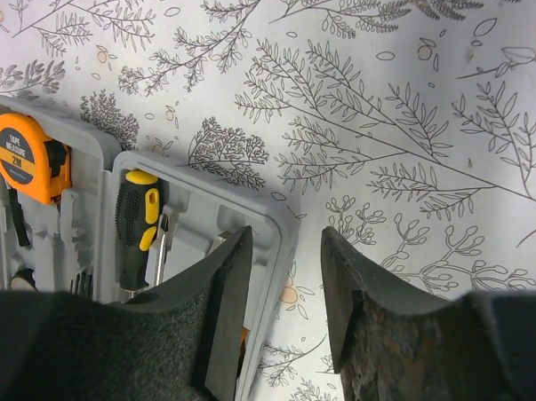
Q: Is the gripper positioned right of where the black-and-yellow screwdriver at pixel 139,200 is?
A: Yes
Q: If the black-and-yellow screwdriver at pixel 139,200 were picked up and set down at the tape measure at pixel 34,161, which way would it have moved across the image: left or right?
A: Left
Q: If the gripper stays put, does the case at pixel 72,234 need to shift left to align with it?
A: No
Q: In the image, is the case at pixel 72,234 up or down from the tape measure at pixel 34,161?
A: Down
